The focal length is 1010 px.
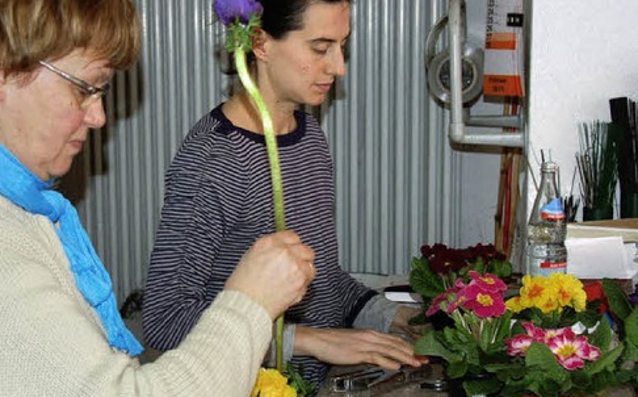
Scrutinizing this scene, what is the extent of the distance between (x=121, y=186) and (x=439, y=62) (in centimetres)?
141

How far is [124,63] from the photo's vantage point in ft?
4.12

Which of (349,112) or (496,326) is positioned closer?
(496,326)

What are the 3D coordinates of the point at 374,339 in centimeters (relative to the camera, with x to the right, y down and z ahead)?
(10, 25, 177)

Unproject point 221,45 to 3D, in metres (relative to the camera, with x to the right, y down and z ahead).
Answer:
(-0.36, -0.56, 3.69)

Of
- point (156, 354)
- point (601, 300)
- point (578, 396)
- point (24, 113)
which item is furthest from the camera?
point (156, 354)

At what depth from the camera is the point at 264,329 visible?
3.76 feet

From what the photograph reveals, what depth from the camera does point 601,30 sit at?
2.21m

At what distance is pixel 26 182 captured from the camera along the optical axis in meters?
1.16

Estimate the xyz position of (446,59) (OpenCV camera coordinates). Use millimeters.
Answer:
(397, -429, 3136)

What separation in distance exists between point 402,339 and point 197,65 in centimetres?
211

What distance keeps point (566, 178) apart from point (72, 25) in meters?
1.37

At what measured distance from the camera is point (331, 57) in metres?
2.01

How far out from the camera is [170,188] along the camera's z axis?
1788 millimetres

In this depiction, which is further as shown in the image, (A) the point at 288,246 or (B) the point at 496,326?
(B) the point at 496,326

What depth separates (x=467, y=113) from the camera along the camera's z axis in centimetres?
321

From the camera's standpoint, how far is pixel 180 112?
12.4 ft

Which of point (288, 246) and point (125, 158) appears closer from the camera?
point (288, 246)

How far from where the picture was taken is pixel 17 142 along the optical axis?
45.9 inches

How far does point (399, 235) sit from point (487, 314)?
219 cm

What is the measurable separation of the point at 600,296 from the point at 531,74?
613 millimetres

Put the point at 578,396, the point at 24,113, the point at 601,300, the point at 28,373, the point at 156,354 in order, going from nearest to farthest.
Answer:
the point at 28,373 < the point at 24,113 < the point at 578,396 < the point at 601,300 < the point at 156,354

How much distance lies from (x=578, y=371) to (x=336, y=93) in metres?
2.35
